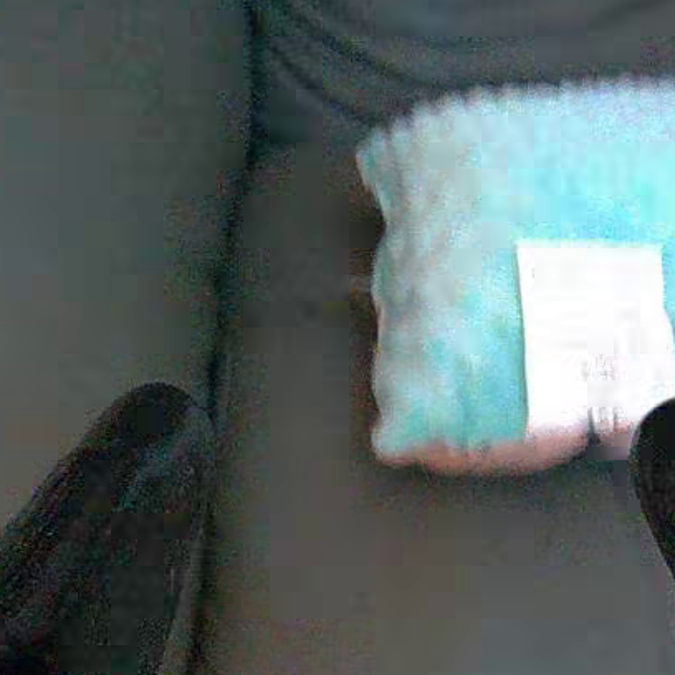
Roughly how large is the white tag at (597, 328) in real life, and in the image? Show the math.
Real size ≈ 6.5 cm
Edge pixels: (592, 242), (604, 435)
Apparent size = √((604 − 592)² + (435 − 242)²) = 193 px
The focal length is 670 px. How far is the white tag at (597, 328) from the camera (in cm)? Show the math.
Distance = focal length × real size ÷ apparent size = 670 × 6.5 ÷ 193 = 22.6 cm
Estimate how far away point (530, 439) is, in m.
0.214
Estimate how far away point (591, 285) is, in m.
0.219
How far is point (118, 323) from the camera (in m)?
0.211
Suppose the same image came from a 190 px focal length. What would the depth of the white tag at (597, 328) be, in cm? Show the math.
Distance = focal length × real size ÷ apparent size = 190 × 6.5 ÷ 193 = 6.4 cm
